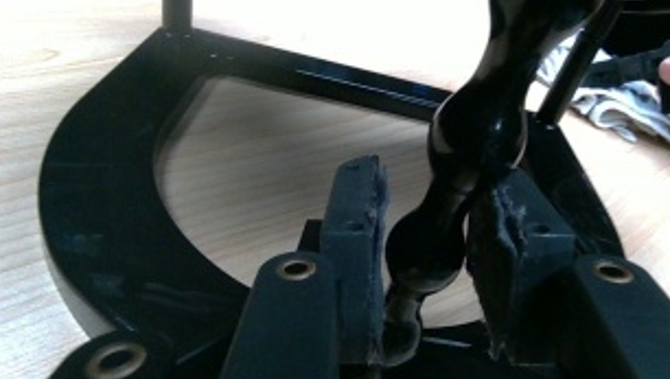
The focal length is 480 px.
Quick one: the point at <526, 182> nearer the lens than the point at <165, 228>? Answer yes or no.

Yes

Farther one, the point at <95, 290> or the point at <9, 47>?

point at <9, 47>

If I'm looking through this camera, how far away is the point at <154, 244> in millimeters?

166

